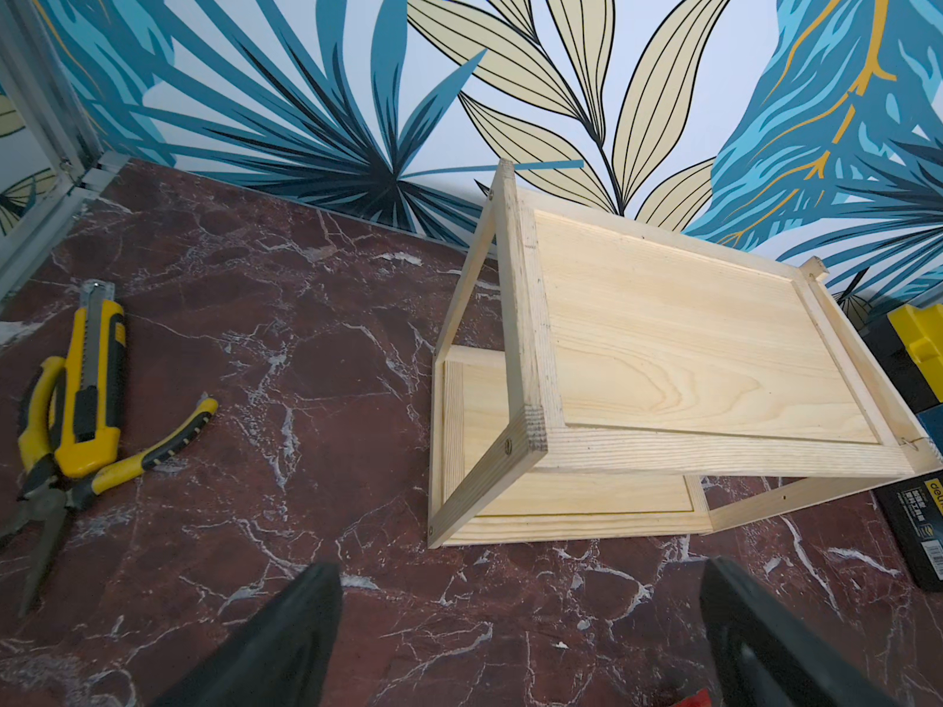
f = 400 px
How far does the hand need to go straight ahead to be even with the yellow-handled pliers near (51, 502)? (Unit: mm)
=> 128
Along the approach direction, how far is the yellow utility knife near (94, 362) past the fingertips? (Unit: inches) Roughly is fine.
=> 8
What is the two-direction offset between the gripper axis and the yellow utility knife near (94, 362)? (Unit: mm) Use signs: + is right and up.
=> [-323, -54]
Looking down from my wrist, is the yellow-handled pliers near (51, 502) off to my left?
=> Yep.
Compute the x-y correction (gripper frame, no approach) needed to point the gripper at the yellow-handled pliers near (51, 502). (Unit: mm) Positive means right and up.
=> [-308, -111]
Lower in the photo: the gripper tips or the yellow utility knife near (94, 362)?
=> The gripper tips.
